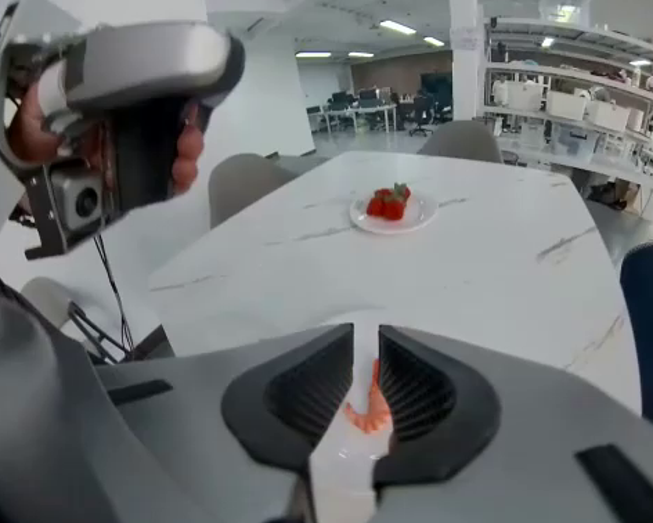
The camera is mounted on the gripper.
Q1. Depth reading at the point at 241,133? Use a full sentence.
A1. In camera coordinates, the point at 241,133 has a depth of 141.4 inches.

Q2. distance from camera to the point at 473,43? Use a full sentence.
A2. Along the camera's viewing axis, the point at 473,43 is 34.6 inches out.

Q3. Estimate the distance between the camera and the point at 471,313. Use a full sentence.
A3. The range from the camera to the point at 471,313 is 7.2 inches.

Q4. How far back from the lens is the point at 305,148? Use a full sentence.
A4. The point at 305,148 has a depth from the camera of 185.5 inches.

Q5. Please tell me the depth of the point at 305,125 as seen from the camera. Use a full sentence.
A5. In camera coordinates, the point at 305,125 has a depth of 173.5 inches.

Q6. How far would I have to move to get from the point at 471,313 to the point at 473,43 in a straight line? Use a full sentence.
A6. From the point at 471,313 to the point at 473,43 it is 87.8 inches.

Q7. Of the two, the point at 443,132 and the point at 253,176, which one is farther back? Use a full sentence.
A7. In this photo, of the point at 443,132 and the point at 253,176, the more distant one is the point at 253,176.

